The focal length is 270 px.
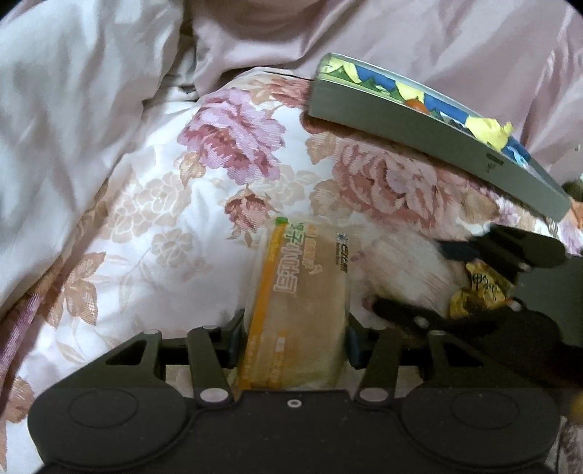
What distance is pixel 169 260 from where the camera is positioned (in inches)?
7.23

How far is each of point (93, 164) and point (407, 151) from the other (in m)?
0.275

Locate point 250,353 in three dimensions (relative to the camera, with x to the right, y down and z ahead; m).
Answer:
(-0.017, 0.040, 0.100)

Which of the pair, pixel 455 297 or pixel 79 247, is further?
pixel 455 297

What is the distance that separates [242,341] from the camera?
109 millimetres

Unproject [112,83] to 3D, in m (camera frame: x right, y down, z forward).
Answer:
(-0.144, -0.132, 0.149)

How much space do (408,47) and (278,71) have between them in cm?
27.8

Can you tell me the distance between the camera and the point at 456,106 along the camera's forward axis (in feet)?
1.217

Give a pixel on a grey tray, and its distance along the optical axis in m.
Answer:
(418, 120), 0.195 m

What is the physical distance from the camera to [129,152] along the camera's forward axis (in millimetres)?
212

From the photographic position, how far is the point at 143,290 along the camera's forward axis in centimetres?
16.3

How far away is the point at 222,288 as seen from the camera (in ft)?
0.569

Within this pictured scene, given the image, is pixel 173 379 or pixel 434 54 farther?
pixel 434 54

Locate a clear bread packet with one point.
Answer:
[302,291]

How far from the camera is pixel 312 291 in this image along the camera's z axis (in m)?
0.120

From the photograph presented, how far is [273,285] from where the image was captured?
0.390 ft

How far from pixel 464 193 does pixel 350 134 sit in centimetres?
13.7

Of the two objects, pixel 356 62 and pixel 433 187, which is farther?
pixel 356 62

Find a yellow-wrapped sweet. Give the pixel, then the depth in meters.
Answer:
(480, 287), 0.218 meters

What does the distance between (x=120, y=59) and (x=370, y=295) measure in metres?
0.282
